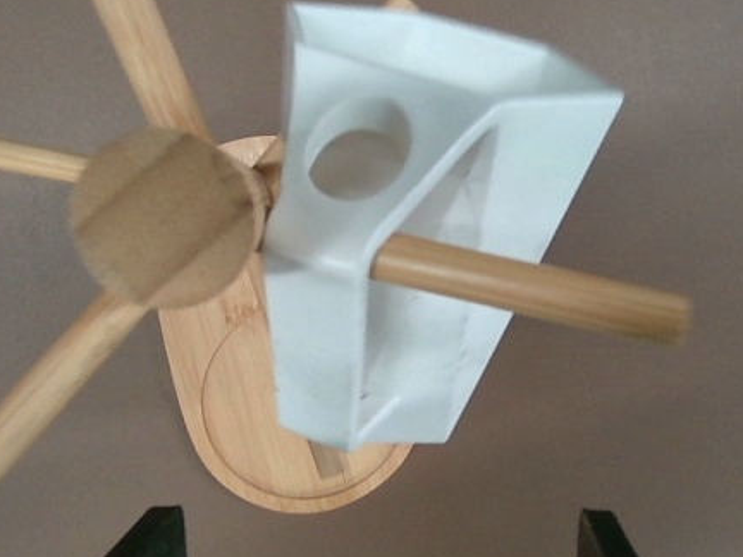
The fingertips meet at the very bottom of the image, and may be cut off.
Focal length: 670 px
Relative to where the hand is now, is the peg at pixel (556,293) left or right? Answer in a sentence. Relative to my fingers, the peg at pixel (556,293) is on my right.
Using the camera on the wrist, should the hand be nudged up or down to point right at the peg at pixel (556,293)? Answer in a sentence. Seen from the hand camera, aiming at the peg at pixel (556,293) calls for a shift up.
